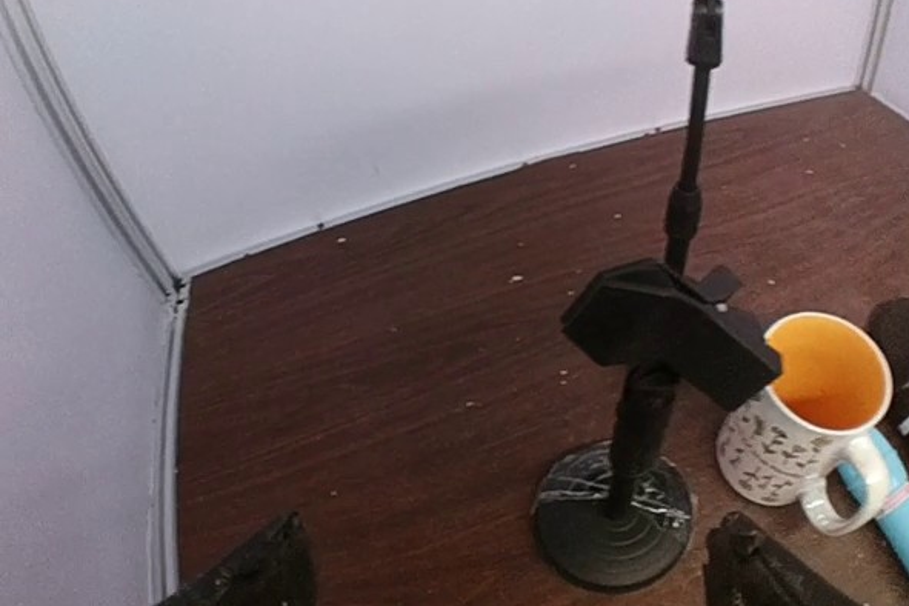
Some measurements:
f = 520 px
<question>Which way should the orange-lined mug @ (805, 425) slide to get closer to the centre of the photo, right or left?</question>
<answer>Left</answer>
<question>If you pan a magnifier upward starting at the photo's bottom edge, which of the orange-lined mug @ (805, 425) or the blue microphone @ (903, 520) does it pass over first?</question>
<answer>The blue microphone</answer>
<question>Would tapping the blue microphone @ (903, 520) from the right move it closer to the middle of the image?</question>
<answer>Yes</answer>
